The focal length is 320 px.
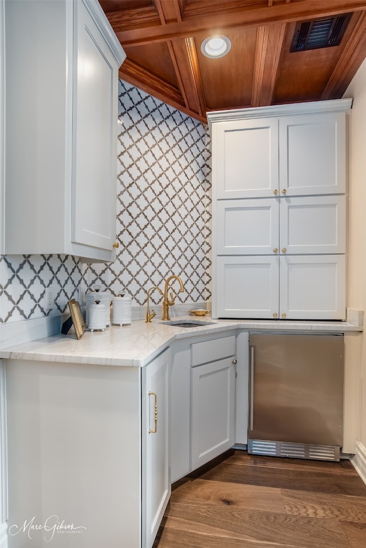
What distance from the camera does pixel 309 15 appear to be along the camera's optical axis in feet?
5.56

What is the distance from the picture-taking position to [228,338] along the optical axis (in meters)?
2.18

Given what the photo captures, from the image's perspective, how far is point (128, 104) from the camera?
2.37m

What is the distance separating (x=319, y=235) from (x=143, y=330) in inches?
56.9

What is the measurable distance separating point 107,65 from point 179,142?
1055 millimetres

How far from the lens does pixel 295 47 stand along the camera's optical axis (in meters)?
2.03

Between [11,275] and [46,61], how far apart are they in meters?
0.91

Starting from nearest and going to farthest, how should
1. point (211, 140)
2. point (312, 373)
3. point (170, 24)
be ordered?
point (170, 24)
point (312, 373)
point (211, 140)

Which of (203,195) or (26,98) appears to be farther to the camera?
(203,195)

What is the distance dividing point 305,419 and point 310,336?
0.56 metres

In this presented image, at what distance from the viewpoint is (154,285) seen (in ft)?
8.32

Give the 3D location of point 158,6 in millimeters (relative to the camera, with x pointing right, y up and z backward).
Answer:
(-129, 1395, -1655)

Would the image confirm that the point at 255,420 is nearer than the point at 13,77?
No

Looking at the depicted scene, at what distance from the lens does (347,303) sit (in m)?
2.31

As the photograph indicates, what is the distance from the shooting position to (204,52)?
1987 mm

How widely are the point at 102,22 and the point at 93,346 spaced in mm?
1561

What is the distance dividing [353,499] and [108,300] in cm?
179

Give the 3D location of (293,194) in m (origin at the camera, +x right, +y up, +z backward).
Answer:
(0.82, 0.59, -2.36)

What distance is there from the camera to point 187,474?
190cm

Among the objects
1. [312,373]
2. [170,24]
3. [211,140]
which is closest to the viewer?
[170,24]

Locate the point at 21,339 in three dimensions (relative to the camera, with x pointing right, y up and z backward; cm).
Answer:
(-74, -30, -145)

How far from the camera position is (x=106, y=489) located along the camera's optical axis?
1.22 m

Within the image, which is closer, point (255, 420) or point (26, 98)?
point (26, 98)
